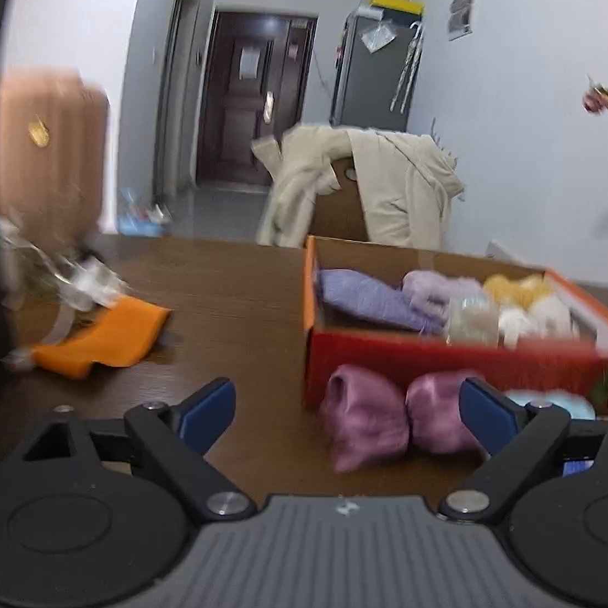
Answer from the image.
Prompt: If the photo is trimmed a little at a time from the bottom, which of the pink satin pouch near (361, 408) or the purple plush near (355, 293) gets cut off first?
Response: the pink satin pouch

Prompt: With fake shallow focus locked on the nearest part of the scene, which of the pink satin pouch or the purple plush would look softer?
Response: the purple plush

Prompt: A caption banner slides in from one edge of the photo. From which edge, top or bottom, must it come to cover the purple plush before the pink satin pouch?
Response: top

